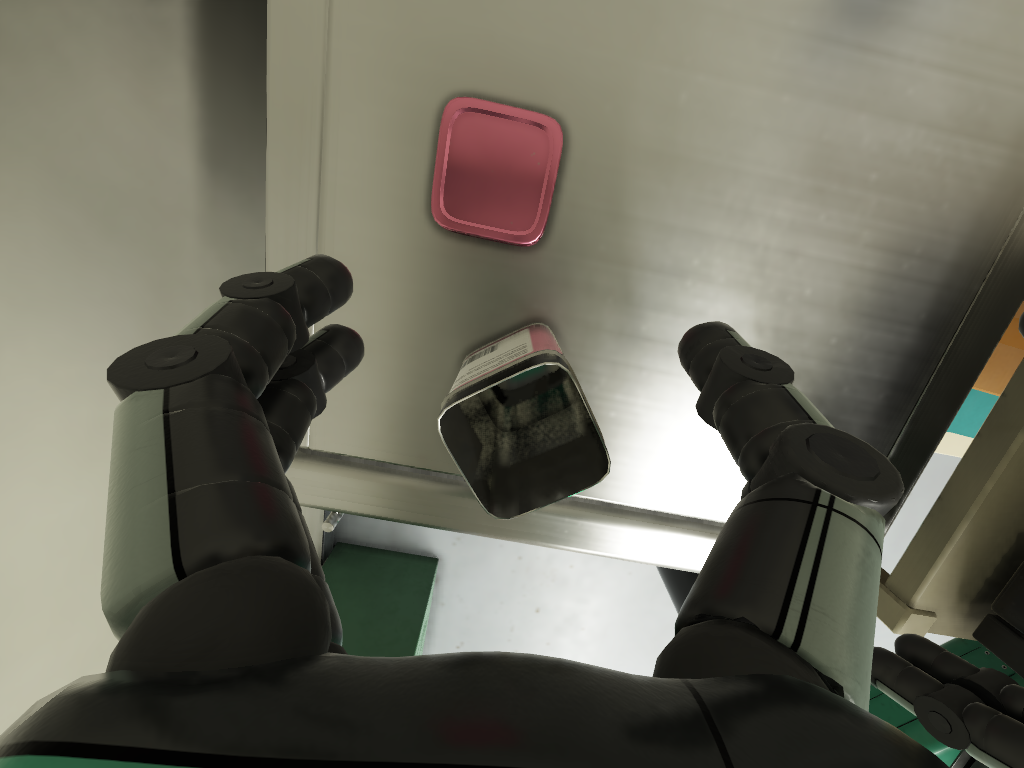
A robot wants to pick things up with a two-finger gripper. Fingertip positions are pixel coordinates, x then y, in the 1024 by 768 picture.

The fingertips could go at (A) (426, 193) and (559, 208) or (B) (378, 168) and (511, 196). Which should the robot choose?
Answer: A

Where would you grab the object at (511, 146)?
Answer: [[428, 163], [562, 192]]

